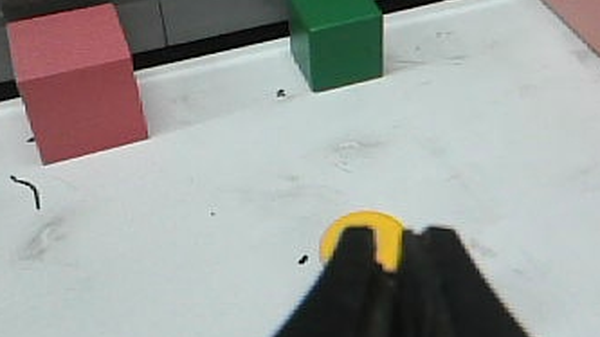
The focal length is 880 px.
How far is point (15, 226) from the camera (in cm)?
46.8
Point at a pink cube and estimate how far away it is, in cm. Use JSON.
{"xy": [69, 56], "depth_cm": 48.6}
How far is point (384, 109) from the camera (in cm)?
54.8
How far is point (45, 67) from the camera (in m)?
0.477
